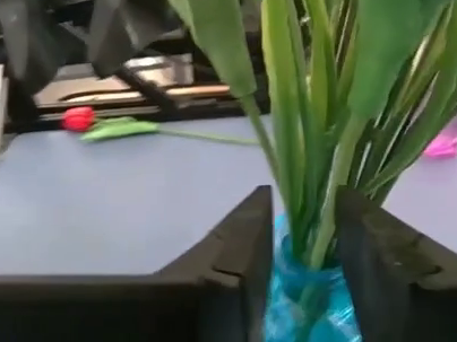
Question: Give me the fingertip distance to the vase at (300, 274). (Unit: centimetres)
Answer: The straight-line distance between the gripper tips and the vase at (300, 274) is 4.1 cm.

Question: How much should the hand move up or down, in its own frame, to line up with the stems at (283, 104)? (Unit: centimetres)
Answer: The up/down offset of the stems at (283, 104) from the tool axis, in the gripper's frame, is 2.8 cm up.

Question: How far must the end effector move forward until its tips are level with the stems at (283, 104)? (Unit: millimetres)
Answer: The stems at (283, 104) lies ahead of the gripper tips, along the gripper axis, by 6 mm.

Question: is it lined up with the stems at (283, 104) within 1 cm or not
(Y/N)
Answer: N

